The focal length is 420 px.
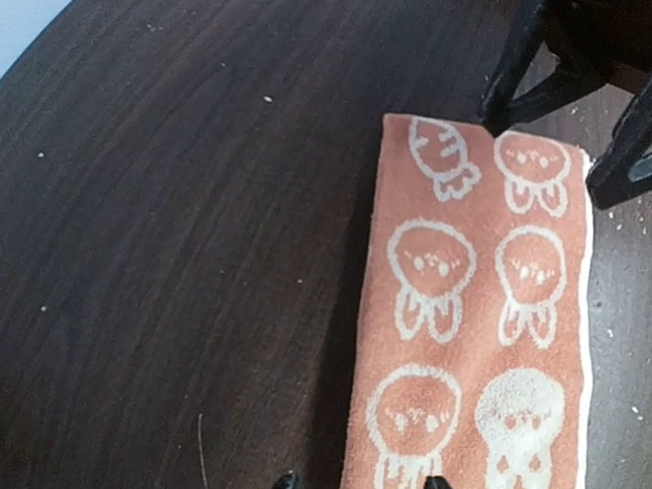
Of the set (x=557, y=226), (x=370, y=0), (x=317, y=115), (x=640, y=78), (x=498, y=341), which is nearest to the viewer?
(x=640, y=78)

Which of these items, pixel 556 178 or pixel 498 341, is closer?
pixel 498 341

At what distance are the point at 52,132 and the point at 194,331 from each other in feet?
0.680

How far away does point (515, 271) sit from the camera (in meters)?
0.211

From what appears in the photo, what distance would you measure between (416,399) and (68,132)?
0.991 ft

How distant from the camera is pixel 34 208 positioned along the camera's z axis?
25.1 centimetres

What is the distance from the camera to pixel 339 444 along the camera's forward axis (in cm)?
19.3

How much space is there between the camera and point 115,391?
8.03 inches

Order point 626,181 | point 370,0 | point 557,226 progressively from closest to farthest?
1. point 626,181
2. point 557,226
3. point 370,0

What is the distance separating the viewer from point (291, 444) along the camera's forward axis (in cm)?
19.3

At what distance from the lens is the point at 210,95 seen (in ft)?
0.920

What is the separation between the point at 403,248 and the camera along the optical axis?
0.216 metres

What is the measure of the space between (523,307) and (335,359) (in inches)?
4.04

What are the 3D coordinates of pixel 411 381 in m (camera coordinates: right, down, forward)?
(0.040, 0.065, 0.189)

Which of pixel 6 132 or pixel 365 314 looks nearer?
pixel 365 314

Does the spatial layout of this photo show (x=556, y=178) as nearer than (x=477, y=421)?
No

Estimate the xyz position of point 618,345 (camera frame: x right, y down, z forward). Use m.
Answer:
(0.176, 0.058, 0.206)

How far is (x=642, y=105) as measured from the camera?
98mm

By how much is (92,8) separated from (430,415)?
0.460 metres

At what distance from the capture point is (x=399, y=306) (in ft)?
0.669

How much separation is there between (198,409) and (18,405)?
0.410ft

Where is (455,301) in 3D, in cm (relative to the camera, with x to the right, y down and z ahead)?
(6.6, 2.9, 20.5)

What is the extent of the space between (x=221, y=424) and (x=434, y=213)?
0.522ft
